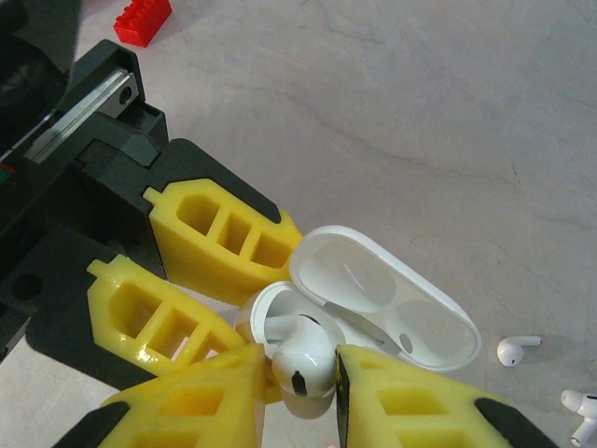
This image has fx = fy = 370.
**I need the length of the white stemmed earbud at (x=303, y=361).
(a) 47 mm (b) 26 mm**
b

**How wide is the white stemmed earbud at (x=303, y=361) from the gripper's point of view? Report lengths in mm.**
14 mm

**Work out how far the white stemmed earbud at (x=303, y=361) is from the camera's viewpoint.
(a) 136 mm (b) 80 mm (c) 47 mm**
b

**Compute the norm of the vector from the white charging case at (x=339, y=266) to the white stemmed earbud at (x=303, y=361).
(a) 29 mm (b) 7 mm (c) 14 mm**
a

